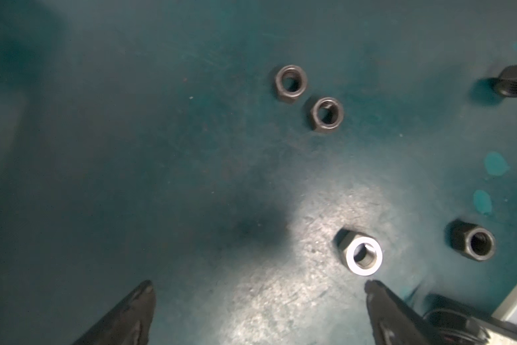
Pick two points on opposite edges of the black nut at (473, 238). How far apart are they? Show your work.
True size ≈ 2.1 cm
Edge pixels: (467, 257), (478, 225)
Size in pixels = √((478 - 467)² + (257 - 225)²) = 34 px
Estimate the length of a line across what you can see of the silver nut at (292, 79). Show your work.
True size ≈ 2.3 cm
Edge pixels: (277, 96), (302, 69)
Size in pixels = √((302 - 277)² + (96 - 69)²) = 37 px
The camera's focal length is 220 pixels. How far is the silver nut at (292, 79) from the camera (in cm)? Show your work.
Depth = focal length · true size / size in pixels = 220 · 2.3 / 37 = 13.7 cm
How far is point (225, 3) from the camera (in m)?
0.156
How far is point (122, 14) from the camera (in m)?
0.153
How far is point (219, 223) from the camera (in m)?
0.151
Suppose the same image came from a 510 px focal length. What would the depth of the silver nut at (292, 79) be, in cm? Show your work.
Depth = focal length · true size / size in pixels = 510 · 2.3 / 37 = 31.7 cm
